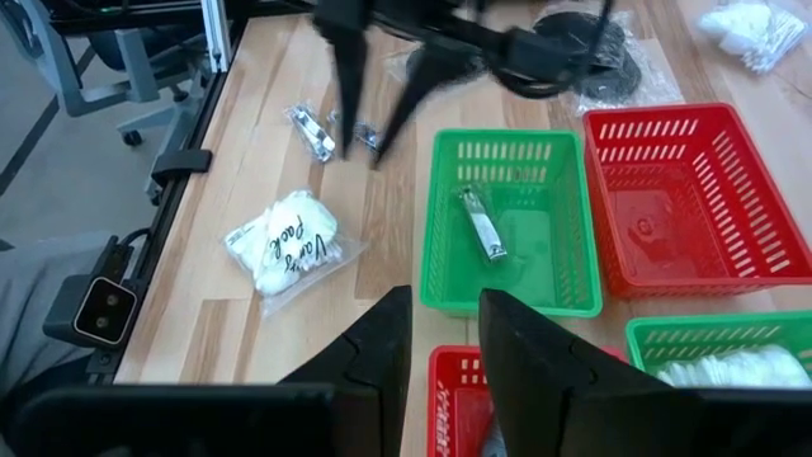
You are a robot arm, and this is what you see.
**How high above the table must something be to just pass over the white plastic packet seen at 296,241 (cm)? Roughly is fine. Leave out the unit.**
3

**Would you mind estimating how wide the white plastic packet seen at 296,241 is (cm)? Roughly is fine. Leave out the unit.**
8

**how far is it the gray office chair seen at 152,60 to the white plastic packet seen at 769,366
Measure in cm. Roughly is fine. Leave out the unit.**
140

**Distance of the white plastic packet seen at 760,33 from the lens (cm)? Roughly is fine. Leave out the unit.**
40

